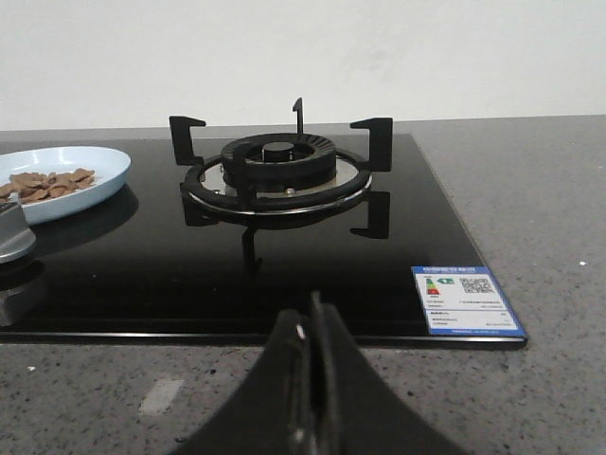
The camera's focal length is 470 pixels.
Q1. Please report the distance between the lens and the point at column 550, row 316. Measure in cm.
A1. ~25.6 cm

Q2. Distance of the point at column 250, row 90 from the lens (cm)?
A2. ~70.1 cm

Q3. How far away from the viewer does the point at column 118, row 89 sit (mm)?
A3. ~713 mm

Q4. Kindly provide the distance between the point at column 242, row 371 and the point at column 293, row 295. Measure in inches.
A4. ~2.4 in

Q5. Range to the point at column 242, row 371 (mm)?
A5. ~225 mm

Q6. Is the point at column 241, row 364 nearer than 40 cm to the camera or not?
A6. Yep

